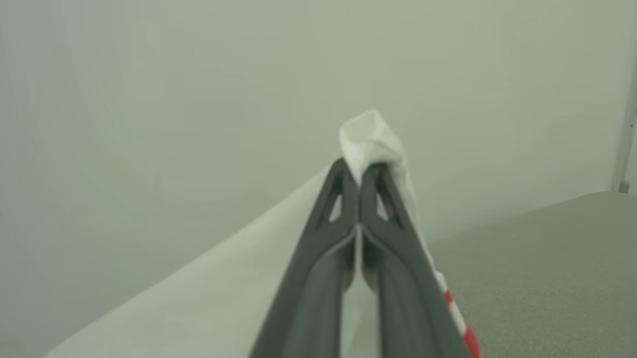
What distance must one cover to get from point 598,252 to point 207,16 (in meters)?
0.833

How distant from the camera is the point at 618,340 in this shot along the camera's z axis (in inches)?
20.41

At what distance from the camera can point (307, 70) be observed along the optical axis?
800mm

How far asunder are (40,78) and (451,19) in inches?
32.60

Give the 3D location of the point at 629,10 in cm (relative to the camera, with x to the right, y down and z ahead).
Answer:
(107.1, -57.7, 125.4)

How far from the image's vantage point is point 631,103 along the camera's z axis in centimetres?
127.0

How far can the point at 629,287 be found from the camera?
63.2cm

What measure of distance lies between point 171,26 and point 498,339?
0.679 m

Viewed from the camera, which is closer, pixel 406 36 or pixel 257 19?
pixel 257 19

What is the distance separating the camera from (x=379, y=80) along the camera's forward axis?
2.893 ft

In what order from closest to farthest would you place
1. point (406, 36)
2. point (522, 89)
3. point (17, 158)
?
point (17, 158) → point (406, 36) → point (522, 89)

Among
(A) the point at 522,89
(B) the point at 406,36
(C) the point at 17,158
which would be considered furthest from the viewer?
(A) the point at 522,89

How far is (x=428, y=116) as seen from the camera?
97.5cm

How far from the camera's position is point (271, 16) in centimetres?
73.0

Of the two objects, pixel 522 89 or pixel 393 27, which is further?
pixel 522 89

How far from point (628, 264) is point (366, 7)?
0.697 metres

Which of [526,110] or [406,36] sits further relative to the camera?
[526,110]

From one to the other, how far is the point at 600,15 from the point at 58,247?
1576 mm

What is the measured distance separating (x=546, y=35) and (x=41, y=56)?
47.70 inches

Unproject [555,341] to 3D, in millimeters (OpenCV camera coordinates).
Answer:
(311, 215, 520)

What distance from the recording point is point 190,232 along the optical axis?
0.791 m

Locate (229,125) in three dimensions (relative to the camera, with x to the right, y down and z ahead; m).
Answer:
(-0.165, -0.101, 0.765)

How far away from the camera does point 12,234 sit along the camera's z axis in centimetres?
64.2
